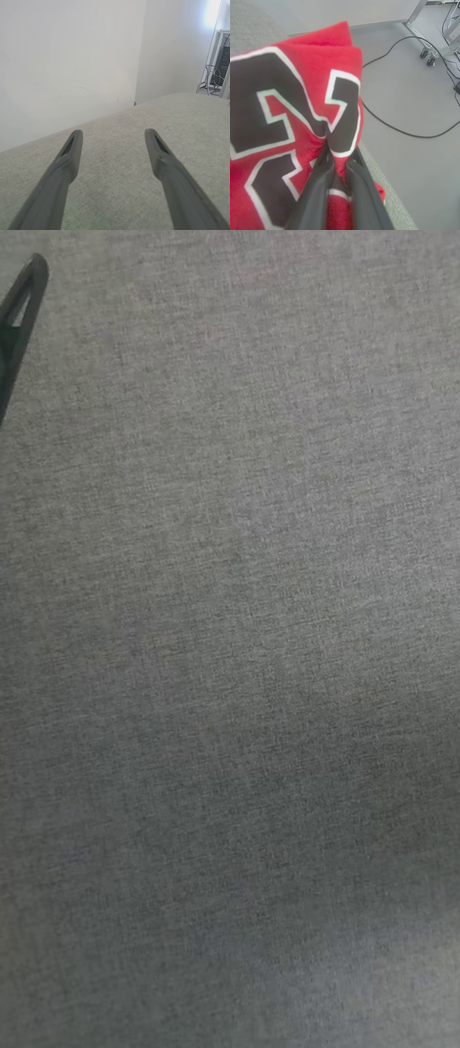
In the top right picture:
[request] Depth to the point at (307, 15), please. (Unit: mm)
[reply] Approx. 514 mm
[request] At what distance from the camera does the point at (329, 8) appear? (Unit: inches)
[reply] Approx. 21.4 in
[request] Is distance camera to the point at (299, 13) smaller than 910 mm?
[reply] Yep
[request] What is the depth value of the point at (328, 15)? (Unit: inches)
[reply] Approx. 22.1 in
